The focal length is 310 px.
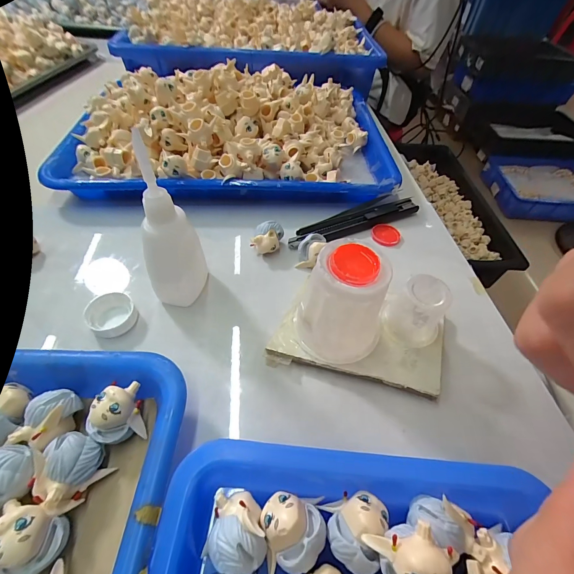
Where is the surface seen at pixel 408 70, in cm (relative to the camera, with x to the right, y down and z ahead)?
(32.1, -57.2, 81.0)

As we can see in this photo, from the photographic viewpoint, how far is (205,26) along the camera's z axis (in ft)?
1.493

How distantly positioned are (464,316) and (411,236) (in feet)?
0.295

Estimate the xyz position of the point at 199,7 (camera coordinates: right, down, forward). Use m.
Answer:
(-0.136, -0.436, 0.477)

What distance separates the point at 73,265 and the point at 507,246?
2.403ft

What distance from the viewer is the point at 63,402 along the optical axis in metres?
0.154

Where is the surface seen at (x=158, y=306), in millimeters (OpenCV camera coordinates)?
(-93, 14, 220)

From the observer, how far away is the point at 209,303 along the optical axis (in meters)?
0.226

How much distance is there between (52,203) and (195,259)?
181 mm

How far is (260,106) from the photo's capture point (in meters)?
0.308

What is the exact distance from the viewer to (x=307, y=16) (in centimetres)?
50.3

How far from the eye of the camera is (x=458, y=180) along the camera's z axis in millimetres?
771

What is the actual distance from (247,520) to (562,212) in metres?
2.006

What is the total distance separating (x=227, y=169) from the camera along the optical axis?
26.9 cm

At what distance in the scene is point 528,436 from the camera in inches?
7.06

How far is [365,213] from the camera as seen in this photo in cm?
28.6

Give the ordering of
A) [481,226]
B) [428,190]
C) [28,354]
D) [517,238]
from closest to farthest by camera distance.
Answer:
1. [28,354]
2. [481,226]
3. [428,190]
4. [517,238]

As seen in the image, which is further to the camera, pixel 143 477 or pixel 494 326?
pixel 494 326

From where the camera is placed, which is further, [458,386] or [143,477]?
[458,386]

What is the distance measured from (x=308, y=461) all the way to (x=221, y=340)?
9.6 centimetres

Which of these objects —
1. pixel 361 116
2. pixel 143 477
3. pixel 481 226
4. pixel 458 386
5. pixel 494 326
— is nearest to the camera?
pixel 143 477

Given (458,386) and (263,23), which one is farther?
(263,23)

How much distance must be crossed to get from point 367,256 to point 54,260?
0.794 ft
